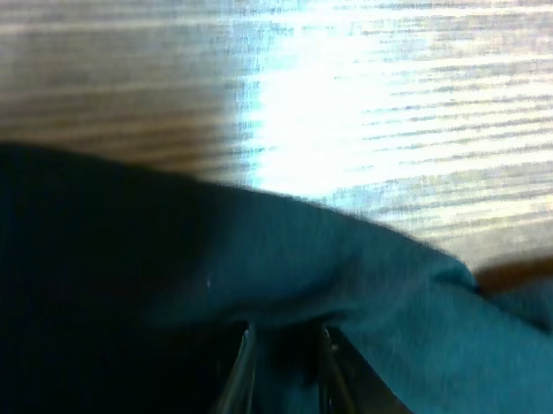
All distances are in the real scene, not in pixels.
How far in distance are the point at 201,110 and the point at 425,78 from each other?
65mm

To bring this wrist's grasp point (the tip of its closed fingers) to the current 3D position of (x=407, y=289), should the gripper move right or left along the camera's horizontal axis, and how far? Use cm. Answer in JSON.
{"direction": "right", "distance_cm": 3.7}

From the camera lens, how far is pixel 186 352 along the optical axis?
0.344 feet

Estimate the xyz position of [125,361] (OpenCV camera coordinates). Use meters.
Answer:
(-0.042, 0.043, 0.106)

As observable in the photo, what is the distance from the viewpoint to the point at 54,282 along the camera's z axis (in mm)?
98

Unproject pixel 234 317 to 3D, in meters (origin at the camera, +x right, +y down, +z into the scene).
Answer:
(-0.012, 0.031, 0.104)

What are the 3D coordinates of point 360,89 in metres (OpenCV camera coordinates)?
(0.023, -0.033, 0.104)

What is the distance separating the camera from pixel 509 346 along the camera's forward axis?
0.392ft

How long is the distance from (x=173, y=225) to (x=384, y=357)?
0.07m

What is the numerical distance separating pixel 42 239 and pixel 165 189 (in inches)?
1.29

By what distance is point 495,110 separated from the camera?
11.3cm

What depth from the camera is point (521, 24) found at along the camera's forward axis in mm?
110

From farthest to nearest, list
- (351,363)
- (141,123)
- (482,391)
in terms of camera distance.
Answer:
(482,391)
(141,123)
(351,363)

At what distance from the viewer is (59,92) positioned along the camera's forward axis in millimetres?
90

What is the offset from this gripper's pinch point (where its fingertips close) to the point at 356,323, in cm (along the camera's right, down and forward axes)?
(2.1, 0.0, 1.4)

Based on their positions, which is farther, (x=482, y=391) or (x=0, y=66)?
(x=482, y=391)

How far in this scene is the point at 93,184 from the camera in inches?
3.71

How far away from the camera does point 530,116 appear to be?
116mm

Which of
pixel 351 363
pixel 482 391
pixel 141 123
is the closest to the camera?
pixel 351 363

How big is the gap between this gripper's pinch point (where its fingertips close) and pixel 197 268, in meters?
0.03

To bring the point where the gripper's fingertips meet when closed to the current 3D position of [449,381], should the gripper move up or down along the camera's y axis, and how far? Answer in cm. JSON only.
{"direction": "down", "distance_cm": 2.2}

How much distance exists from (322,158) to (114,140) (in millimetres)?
54

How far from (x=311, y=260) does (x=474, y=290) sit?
0.06 meters

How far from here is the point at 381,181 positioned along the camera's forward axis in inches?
4.32

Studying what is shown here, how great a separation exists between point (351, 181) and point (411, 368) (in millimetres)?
62
